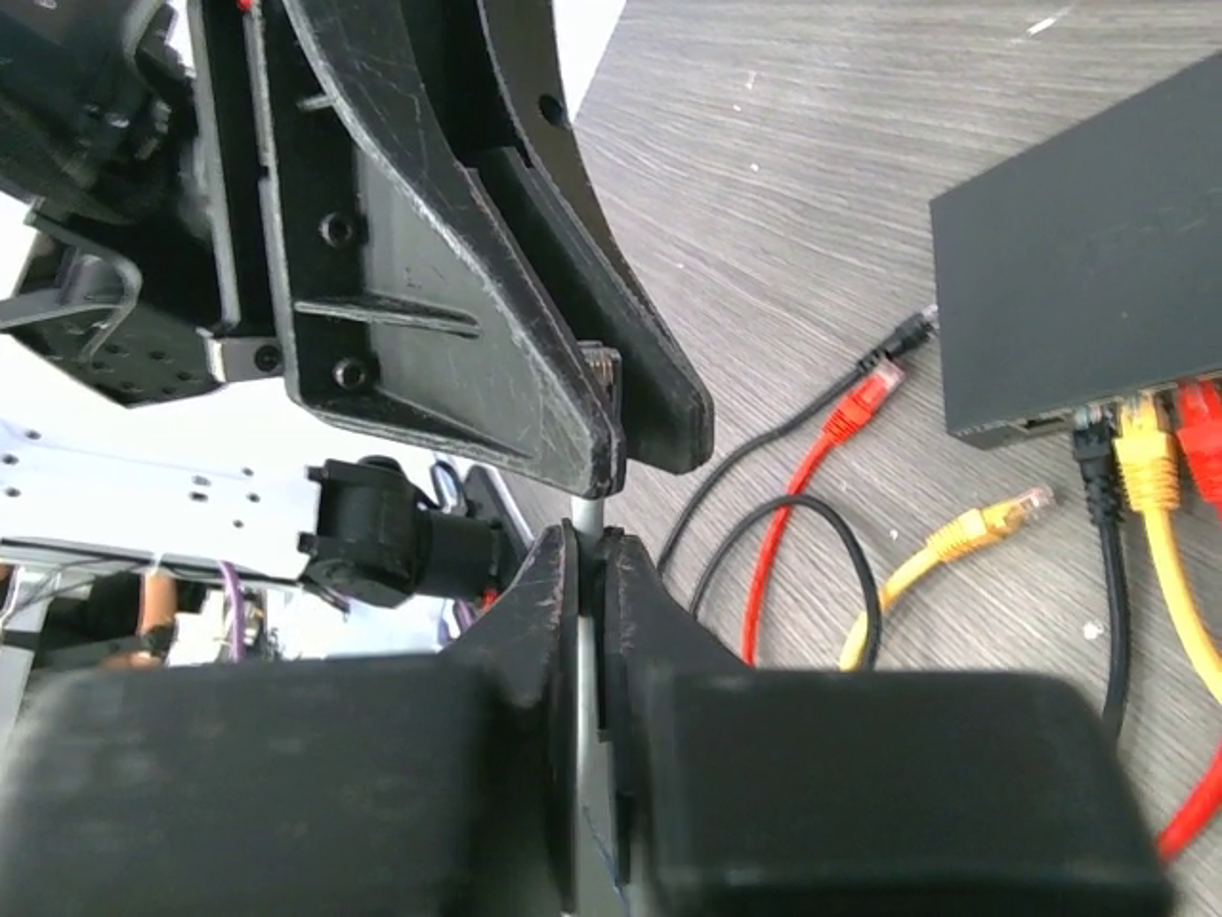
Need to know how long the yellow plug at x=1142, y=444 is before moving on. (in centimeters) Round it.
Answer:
roughly 4 centimeters
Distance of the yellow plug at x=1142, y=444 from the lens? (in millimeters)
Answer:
roughly 219 millimeters
